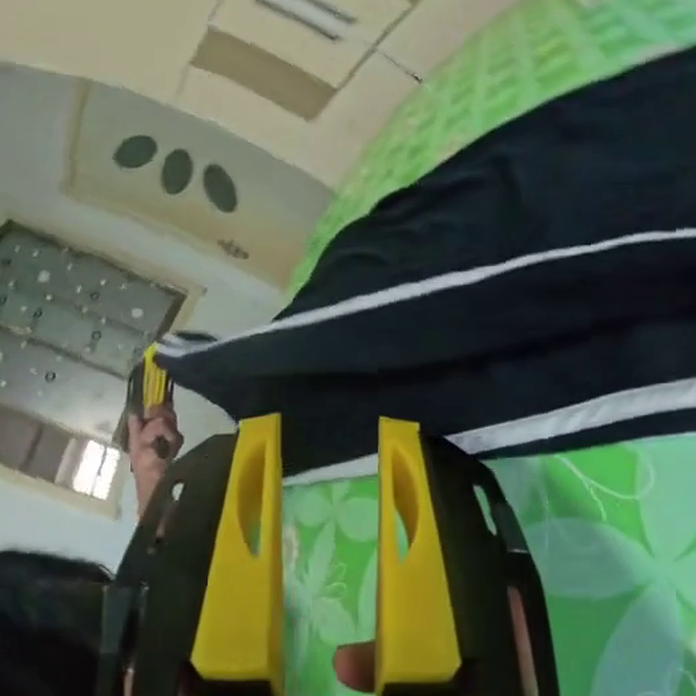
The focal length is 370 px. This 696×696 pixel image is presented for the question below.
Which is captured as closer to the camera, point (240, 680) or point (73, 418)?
point (240, 680)

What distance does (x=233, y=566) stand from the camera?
0.065m

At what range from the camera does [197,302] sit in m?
2.241

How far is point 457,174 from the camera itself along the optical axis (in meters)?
0.392

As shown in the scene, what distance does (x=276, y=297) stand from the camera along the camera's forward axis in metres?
2.534

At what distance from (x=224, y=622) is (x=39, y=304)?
244.7cm

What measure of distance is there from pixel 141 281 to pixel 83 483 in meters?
1.227

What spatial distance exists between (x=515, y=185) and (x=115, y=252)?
236.2 cm

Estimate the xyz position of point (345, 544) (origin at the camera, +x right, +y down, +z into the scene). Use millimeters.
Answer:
(-1, 141, 244)

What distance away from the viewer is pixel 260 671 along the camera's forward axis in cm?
4.5

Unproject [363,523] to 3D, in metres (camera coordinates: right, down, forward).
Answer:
(0.012, 0.122, 0.242)

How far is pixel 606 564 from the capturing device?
106 millimetres

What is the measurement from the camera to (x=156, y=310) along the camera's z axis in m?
2.110

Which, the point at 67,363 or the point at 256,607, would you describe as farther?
the point at 67,363

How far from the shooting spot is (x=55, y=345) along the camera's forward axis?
1.730m

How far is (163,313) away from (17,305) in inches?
34.80

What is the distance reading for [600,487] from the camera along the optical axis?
0.127 metres

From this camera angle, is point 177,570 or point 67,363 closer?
point 177,570

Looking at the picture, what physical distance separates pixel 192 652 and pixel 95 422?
7.076 ft

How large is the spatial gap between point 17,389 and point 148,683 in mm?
2276

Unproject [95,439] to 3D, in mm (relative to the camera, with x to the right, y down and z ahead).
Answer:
(-1361, 401, 1688)
